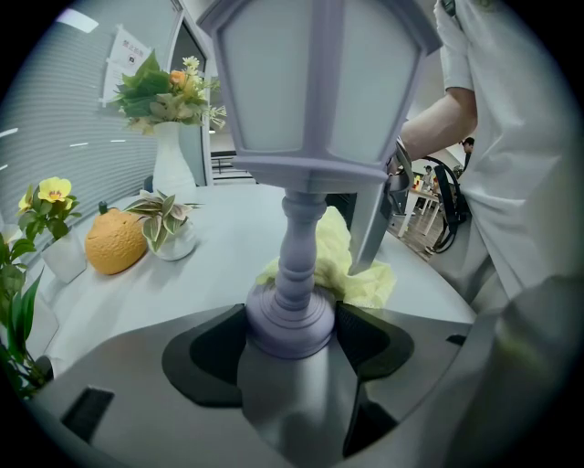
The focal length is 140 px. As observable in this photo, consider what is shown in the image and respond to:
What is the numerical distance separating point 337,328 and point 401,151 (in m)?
0.167

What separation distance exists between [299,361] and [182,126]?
230.9 centimetres

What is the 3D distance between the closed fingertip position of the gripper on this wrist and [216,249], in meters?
0.130

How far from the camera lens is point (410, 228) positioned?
2.191 metres

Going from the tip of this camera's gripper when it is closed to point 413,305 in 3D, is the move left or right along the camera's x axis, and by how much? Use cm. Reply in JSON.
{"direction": "right", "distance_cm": 12.5}

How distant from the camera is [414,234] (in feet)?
6.656

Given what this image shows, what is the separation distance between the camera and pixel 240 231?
0.217 metres

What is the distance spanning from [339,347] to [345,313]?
0.037m

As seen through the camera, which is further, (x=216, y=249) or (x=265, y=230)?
(x=265, y=230)

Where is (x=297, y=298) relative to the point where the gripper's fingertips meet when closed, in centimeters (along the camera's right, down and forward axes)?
(-0.6, -1.9, -3.9)

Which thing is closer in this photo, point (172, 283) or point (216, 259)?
point (172, 283)

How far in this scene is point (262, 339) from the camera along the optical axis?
72mm

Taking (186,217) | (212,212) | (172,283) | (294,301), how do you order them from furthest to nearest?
(212,212) > (186,217) > (172,283) > (294,301)

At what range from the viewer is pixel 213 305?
10.4 cm

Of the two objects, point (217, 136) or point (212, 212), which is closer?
point (212, 212)

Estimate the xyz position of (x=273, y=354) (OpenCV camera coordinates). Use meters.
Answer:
(-0.014, 0.085, 0.080)

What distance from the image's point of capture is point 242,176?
2196mm

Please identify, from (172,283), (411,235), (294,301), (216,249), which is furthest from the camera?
(411,235)

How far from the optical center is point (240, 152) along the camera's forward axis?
3.7cm

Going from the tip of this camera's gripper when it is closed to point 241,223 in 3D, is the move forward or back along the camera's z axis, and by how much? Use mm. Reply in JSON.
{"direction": "forward", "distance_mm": 131}

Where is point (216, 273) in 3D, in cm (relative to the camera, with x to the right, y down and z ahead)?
(-8.3, 4.2, 13.6)

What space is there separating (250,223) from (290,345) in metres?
0.210

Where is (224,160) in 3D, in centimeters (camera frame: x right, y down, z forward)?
(-119.8, -131.6, 207.6)

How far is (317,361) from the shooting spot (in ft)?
0.246

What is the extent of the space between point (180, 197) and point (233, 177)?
2.250 meters

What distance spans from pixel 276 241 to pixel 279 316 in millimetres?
132

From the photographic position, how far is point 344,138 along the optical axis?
2.9 centimetres
